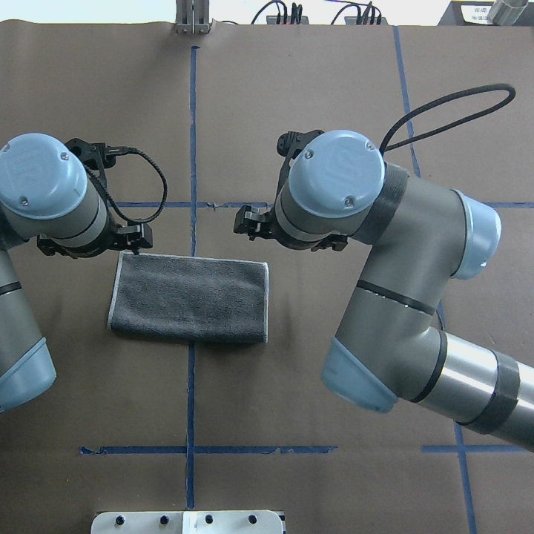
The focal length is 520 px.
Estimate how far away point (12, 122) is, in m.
0.95
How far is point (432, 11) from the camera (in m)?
1.20
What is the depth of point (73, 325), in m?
0.82
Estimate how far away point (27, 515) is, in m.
0.72
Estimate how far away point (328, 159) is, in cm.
45.0
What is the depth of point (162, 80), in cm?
98.6
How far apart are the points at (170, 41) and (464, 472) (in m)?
0.91
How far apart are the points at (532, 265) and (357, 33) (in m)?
0.55
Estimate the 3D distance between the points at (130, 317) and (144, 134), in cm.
34.7
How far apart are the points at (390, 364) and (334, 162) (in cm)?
18.8
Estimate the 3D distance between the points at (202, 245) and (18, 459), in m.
0.43
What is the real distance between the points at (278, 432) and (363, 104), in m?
0.62
